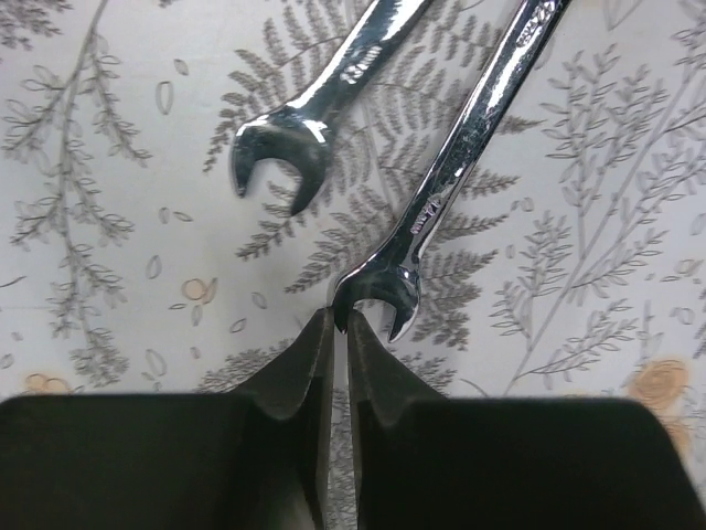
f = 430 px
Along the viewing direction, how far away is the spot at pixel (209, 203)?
131 millimetres

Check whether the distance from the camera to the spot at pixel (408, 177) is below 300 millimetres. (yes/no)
yes

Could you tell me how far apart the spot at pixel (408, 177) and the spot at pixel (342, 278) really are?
39 millimetres

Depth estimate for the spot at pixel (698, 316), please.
172 millimetres

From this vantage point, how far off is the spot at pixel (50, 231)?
128 millimetres

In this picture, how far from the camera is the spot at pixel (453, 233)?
144 millimetres

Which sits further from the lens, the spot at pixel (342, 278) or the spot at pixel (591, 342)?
the spot at pixel (591, 342)

